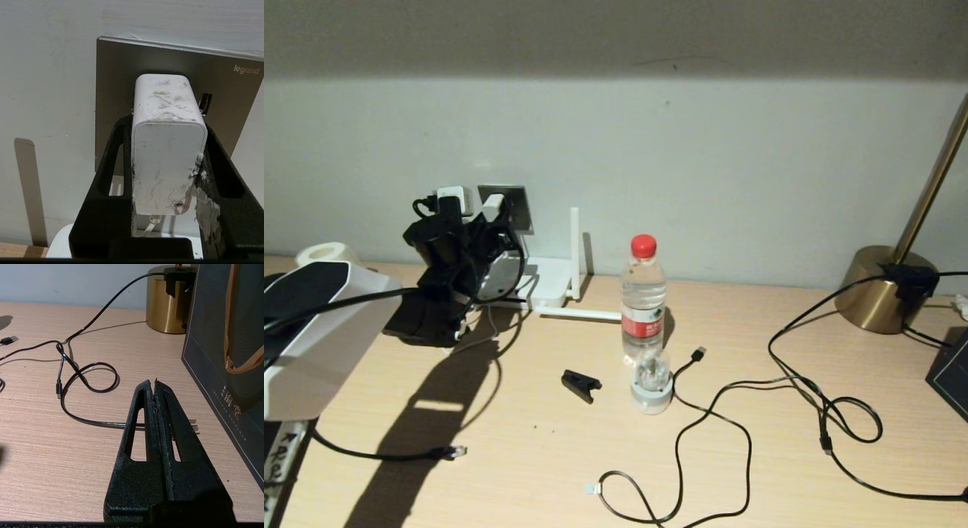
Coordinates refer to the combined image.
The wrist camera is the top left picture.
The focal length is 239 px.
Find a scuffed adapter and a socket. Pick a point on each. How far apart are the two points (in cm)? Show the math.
Scuffed adapter: pixel (168, 146), depth ~ 10.0 cm
Socket: pixel (232, 106), depth ~ 13.7 cm
Gap in the image plane ~ 4.7 cm
Depth gap = 13.7 - 10.0 = 3.7 cm
Total distance = sqrt(gap in the image plane**2 + depth gap**2) = sqrt(4.7**2 + 3.7**2) = 6.0 cm
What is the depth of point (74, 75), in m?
0.140
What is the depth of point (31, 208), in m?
0.202
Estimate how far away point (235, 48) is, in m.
0.127
